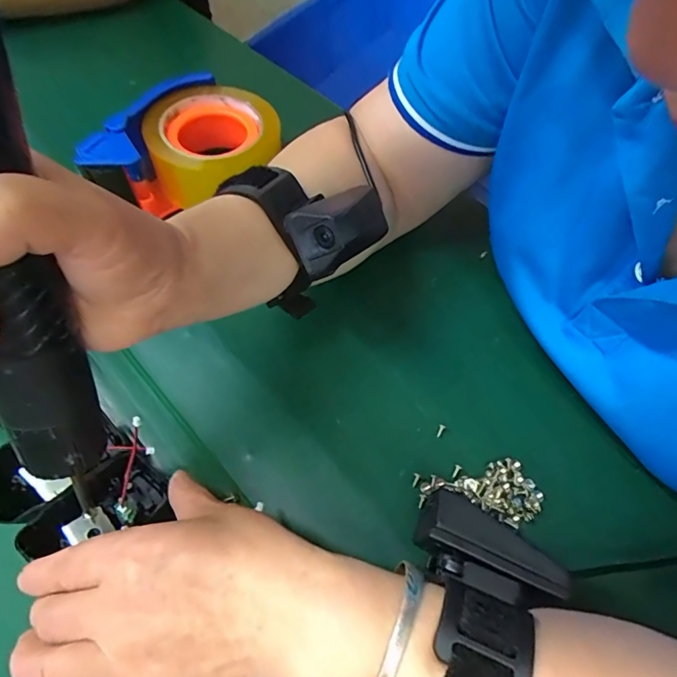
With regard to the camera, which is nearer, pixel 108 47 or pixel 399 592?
pixel 399 592

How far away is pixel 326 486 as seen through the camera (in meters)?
0.27

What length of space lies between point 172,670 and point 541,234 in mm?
275

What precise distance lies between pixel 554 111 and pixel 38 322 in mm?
243

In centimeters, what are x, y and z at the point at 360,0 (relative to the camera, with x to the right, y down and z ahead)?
(5.0, -76.1, 102.1)

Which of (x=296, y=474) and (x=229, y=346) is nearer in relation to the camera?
(x=296, y=474)

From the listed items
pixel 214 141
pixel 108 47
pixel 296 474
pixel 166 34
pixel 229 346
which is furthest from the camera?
pixel 166 34

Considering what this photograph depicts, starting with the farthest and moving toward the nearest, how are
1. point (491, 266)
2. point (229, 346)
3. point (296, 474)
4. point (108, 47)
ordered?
point (108, 47) → point (491, 266) → point (229, 346) → point (296, 474)

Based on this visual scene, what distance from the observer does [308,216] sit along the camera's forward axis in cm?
21.1

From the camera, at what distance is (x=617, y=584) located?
0.23 meters

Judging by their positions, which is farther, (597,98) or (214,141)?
(214,141)

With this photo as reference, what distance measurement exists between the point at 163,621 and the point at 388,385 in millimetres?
189

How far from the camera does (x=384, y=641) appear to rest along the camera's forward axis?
166 millimetres

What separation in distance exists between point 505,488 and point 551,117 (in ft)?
0.67

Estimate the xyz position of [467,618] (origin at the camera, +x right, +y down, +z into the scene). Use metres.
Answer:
(0.049, 0.106, 0.172)

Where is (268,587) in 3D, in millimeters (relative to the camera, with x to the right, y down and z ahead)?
(-27, 97, 178)

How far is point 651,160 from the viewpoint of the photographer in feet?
0.60

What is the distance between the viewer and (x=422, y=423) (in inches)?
11.53

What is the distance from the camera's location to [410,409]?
301 millimetres

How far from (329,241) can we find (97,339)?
10.8 cm

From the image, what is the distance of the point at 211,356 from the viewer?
30.0 centimetres

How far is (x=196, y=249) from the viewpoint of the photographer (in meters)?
0.20

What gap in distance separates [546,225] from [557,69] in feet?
0.25
